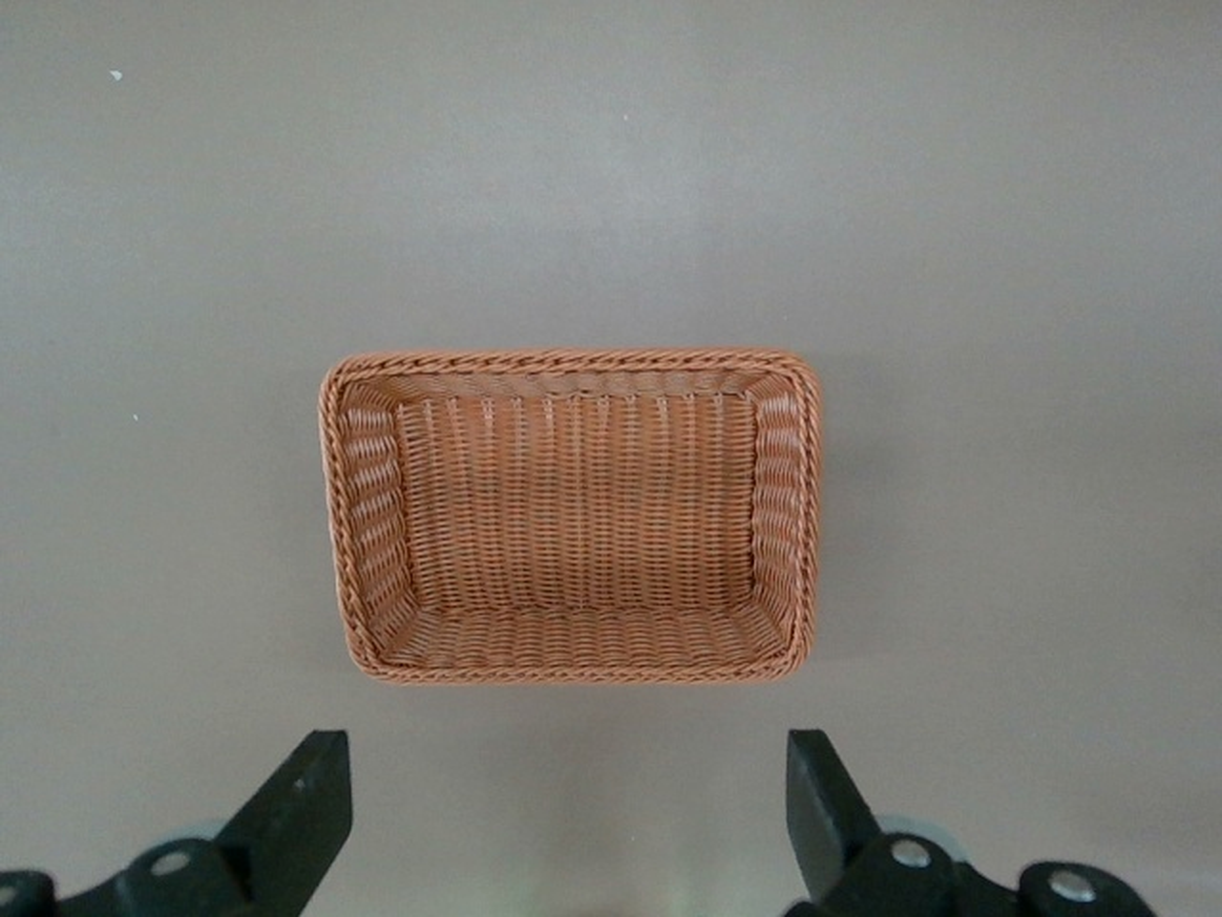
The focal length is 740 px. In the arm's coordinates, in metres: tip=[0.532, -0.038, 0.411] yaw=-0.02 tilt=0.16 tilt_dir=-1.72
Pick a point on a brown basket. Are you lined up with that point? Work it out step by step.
Brown basket: pixel (554, 514)
Going straight down, the gripper lands at: (613, 418)
Gap right in the picture ≈ -0.047 m
Gap up in the picture ≈ -0.076 m
Picture right, in the arm's axes = (cos(yaw), sin(yaw)) = (cos(-0.02), sin(-0.02)) = (1.000, -0.020)
Picture up, in the arm's axes = (-sin(yaw), cos(yaw)) = (0.020, 1.000)
Move = gap right * picture right + gap up * picture up = -0.047 * (1.000, -0.020) + (-0.076) * (0.020, 1.000) = (-0.049, -0.075) m
Target = tip + move = (0.532, -0.038) + (-0.049, -0.075) = (0.483, -0.113) m
Distance to move = sqrt((-0.049)^2 + (-0.075)^2) = 0.090 m
Lined up (within 0.02 m)? 0.090 >= 0.02, so no
